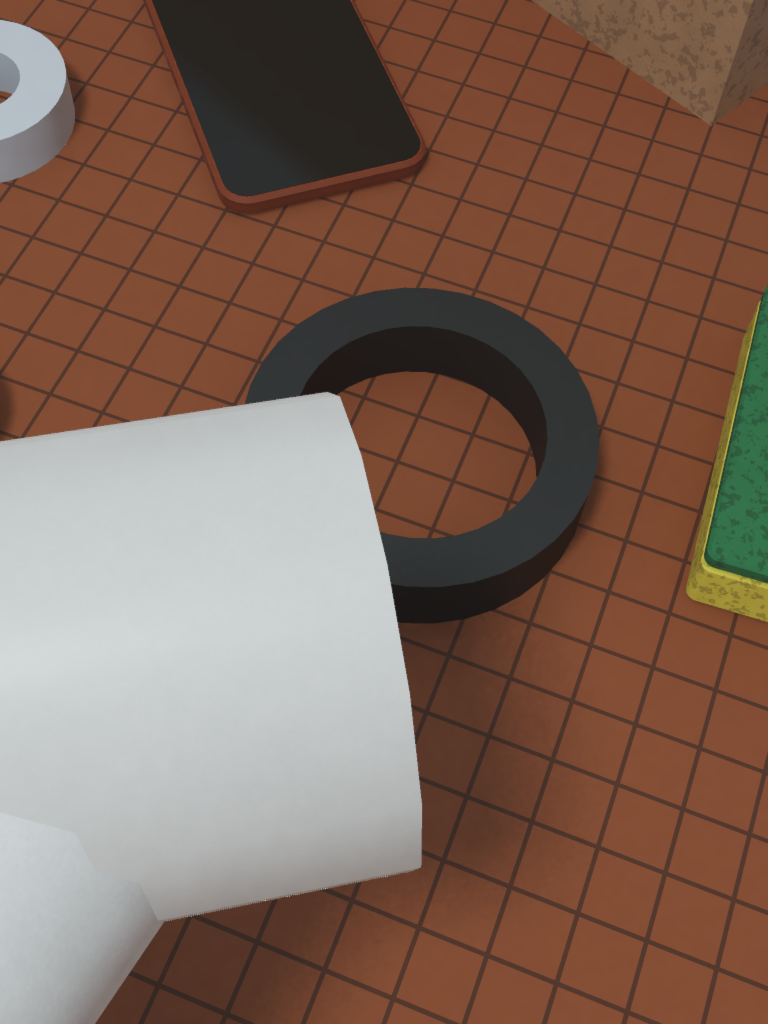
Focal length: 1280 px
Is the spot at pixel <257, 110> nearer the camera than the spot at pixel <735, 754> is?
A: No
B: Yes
A
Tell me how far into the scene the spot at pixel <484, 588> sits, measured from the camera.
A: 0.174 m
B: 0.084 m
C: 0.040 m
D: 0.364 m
D
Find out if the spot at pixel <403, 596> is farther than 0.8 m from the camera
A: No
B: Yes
A
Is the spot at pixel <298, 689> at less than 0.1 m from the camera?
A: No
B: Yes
A
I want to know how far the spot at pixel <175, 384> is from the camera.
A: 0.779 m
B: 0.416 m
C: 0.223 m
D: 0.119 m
B
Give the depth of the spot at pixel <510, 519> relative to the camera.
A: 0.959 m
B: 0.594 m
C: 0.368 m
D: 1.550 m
C
